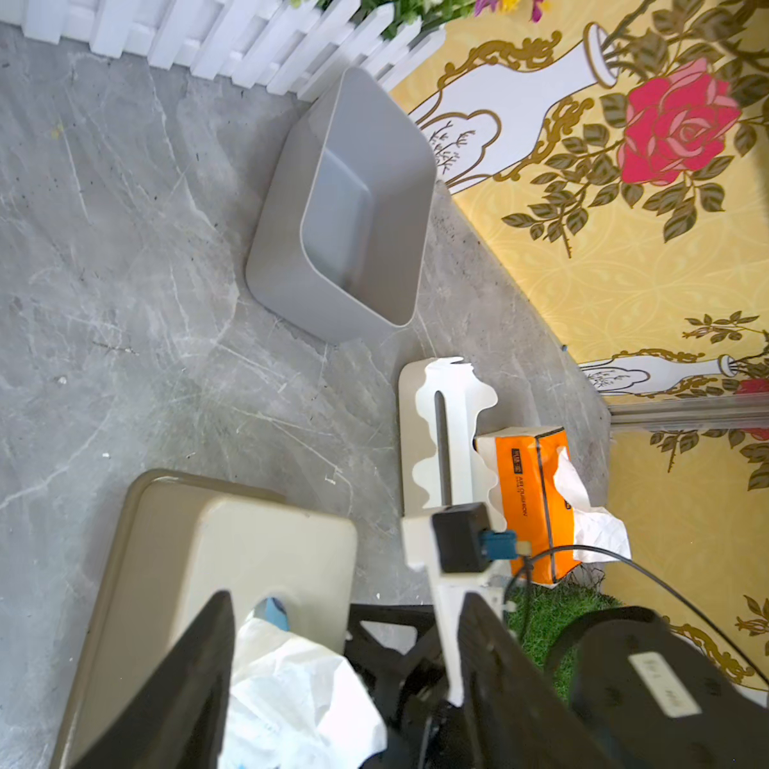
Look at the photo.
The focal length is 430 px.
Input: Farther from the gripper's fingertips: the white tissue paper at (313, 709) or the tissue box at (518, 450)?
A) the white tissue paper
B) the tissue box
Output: B)
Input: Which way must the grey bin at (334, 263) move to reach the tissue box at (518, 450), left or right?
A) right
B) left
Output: A)
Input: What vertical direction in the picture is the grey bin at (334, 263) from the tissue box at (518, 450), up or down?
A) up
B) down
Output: A)
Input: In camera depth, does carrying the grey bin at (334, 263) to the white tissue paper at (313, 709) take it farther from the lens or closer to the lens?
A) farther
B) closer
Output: B)
